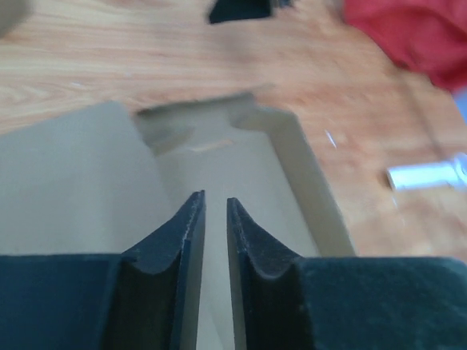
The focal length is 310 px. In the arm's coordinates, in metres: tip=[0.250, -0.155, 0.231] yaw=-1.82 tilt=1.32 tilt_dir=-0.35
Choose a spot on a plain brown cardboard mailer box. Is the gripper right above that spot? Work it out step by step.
Plain brown cardboard mailer box: pixel (84, 181)
Spot straight below the gripper: (144, 255)
Offset right in the image ≈ -0.073 m
Offset up in the image ≈ 0.063 m
Image right, in the arm's axes = (cos(yaw), sin(yaw)) = (cos(-1.82), sin(-1.82)) = (-0.247, -0.969)
Image up, in the arm's axes = (-sin(yaw), cos(yaw)) = (0.969, -0.247)
Move = offset right * image right + offset up * image up = -0.073 * (-0.247, -0.969) + 0.063 * (0.969, -0.247) = (0.079, 0.055) m
New position = tip + move = (0.250, -0.155) + (0.079, 0.055) = (0.329, -0.100) m
Distance to move = sqrt(0.079^2 + 0.055^2) = 0.096 m
Lined up (within 0.02 m)? 0.096 >= 0.02, so no
